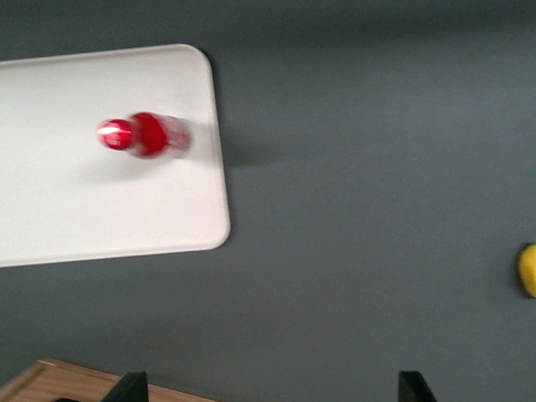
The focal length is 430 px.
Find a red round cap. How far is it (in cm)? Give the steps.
Location: (115, 133)
Opposite edges: (97, 134), (134, 134)
Apparent size = 134 - 97 = 37 px
Real size: about 3.2 cm
Distance from the camera = focal length * real size / apparent size = 430 * 3.2 / 37 = 37.2 cm
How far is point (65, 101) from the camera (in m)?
0.550
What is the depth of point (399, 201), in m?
0.582
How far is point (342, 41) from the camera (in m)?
0.539
